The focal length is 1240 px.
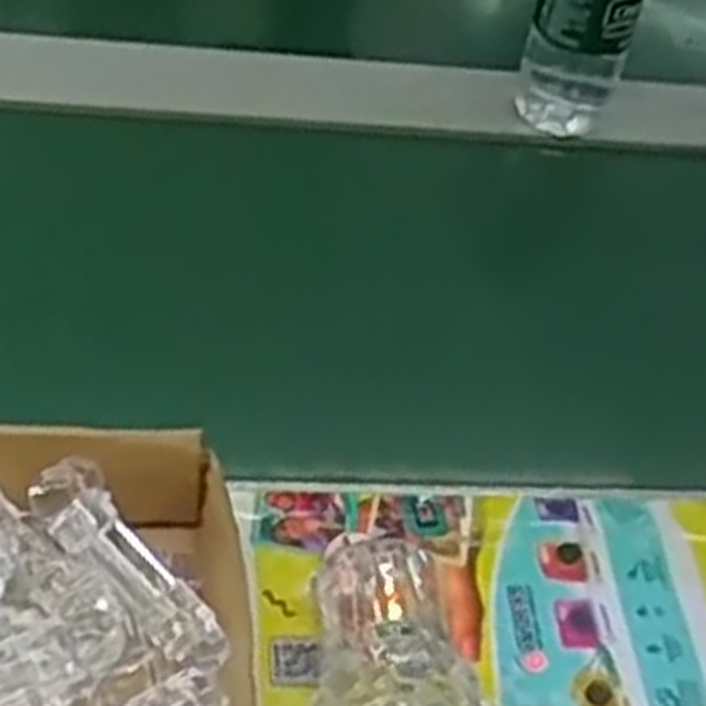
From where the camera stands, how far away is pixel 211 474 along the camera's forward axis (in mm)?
511

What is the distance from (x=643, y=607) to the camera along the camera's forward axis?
54.9 cm

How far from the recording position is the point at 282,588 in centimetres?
53.0

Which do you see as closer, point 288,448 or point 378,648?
point 378,648

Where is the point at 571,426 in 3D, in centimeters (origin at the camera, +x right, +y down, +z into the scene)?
(24.4, 8.2, 137.7)

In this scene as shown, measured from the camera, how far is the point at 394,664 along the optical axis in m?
0.452

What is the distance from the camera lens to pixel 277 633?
1.686 ft

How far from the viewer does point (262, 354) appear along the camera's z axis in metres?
1.315

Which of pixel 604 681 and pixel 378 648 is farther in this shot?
pixel 604 681

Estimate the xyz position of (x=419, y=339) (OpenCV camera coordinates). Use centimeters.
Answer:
(7.0, -1.4, 129.3)

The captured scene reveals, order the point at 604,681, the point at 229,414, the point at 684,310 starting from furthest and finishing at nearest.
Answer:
1. the point at 229,414
2. the point at 684,310
3. the point at 604,681

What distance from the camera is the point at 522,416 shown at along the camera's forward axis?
1370 mm

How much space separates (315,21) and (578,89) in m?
0.607

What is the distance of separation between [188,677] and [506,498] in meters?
0.189

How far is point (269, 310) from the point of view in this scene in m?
1.280

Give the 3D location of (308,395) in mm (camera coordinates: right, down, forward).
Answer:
(-47, 46, 1323)

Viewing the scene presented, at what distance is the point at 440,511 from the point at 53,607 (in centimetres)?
18.8

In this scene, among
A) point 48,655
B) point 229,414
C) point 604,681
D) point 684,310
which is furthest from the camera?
point 229,414

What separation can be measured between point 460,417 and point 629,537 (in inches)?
31.22

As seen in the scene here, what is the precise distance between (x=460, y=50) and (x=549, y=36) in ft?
1.520

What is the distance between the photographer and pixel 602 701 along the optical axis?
51.3 centimetres

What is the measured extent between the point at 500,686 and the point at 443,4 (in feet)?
2.767

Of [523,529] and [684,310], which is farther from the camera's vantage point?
[684,310]
